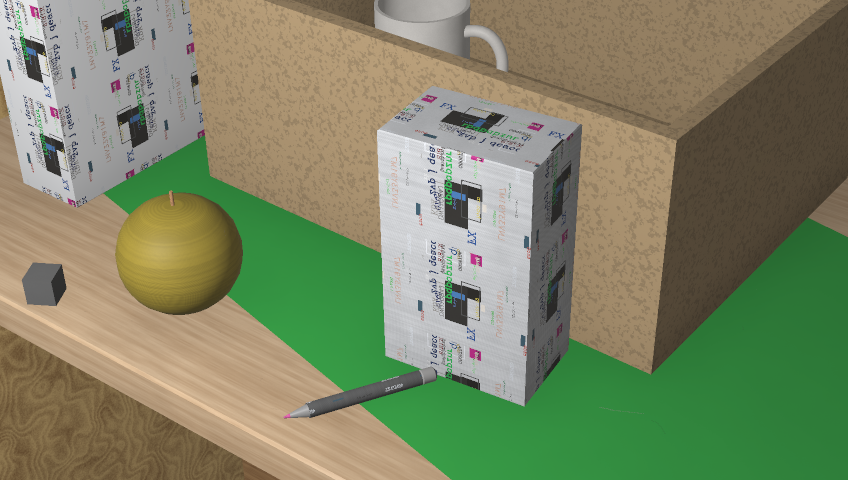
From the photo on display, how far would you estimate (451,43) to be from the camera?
3.451 feet

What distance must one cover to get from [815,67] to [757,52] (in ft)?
0.45

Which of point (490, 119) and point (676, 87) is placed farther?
point (676, 87)

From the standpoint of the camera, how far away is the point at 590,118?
0.77 meters

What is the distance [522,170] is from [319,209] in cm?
28.6

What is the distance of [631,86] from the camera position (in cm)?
109.9

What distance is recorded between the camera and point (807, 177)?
942 millimetres

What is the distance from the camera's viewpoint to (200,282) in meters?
0.85

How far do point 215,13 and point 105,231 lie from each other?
0.18m

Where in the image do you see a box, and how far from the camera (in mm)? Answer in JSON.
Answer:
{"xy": [478, 240], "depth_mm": 755}

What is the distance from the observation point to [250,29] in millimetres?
924

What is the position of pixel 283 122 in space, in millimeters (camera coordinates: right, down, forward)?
(-102, -85, 948)

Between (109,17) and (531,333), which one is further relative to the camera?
(109,17)

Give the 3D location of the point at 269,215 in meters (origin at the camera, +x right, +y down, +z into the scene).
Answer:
(-0.117, -0.018, 0.988)

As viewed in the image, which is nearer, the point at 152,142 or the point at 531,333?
the point at 531,333

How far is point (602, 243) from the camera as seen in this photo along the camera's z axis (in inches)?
31.66

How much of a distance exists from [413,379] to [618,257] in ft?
0.48

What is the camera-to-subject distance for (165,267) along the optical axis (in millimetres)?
838
